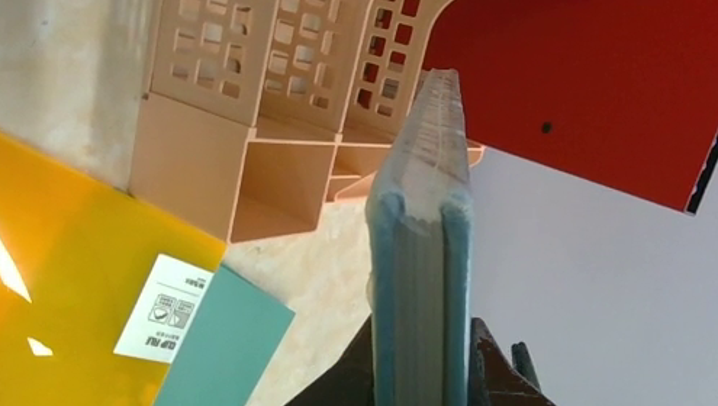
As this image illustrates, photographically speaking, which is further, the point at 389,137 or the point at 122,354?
the point at 389,137

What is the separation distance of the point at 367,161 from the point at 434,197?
0.429 meters

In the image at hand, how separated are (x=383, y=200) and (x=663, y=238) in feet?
2.320

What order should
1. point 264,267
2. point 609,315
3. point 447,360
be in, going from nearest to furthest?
1. point 447,360
2. point 264,267
3. point 609,315

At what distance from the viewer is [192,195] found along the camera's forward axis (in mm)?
380

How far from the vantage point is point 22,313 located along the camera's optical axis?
37.6cm

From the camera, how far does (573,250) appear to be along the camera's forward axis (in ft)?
2.463

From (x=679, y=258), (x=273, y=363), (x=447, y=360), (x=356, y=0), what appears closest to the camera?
(x=447, y=360)

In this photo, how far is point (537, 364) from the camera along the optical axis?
79.9cm

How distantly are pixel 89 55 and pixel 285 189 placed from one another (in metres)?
0.143

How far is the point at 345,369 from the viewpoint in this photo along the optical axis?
10.4 cm

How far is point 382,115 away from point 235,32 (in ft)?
0.541

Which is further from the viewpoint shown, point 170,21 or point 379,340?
point 170,21

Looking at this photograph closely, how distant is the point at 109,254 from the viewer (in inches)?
16.10

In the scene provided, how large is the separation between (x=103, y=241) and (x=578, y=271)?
55.4 centimetres

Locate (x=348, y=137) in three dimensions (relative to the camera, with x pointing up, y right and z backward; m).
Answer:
(0.047, -0.006, -0.464)

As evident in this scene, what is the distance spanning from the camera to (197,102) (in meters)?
0.372

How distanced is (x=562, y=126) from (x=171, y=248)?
0.915 ft

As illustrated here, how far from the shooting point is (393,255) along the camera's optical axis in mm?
73

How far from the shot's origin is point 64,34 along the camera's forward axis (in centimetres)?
34.9

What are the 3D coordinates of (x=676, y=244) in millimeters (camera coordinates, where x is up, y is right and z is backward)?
(-46, 363, -679)

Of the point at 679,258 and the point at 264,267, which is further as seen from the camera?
the point at 679,258

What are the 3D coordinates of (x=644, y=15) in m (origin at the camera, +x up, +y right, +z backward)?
(0.118, 0.180, -0.385)
